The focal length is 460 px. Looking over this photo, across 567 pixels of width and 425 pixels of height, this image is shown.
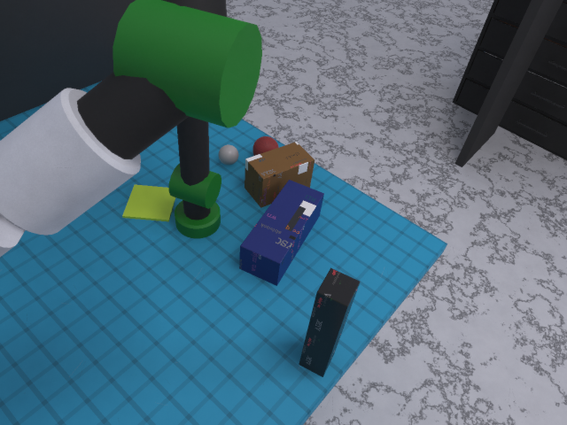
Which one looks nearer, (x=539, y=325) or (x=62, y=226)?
(x=62, y=226)

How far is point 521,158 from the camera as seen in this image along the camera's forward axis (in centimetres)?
218.8

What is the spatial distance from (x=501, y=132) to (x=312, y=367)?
2061 millimetres

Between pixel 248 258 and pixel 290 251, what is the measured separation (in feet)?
0.23

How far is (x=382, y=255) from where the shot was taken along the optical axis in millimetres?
852

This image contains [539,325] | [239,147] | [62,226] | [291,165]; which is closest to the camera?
[62,226]

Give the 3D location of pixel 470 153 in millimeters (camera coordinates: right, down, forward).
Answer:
(847, -266, 2077)

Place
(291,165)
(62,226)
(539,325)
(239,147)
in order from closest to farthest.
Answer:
(62,226), (291,165), (239,147), (539,325)

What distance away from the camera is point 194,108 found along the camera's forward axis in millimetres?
270

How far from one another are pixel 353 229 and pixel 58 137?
0.68 meters

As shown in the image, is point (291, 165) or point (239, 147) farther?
point (239, 147)

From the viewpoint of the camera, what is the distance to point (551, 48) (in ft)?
6.59

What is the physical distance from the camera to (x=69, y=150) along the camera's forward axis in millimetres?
268

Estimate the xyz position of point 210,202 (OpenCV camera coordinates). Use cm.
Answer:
(-12.6, -1.8, 79.2)

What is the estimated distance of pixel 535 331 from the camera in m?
1.53

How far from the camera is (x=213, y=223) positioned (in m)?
0.83

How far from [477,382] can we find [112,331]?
114.3 cm

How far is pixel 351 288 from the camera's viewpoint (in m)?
0.56

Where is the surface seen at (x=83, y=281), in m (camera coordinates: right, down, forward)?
(-0.329, 0.113, 0.758)

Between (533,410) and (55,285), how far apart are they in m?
1.34

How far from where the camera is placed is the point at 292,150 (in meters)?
0.92

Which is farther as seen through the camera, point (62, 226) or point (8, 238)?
point (62, 226)

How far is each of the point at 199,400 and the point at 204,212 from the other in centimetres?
31.8
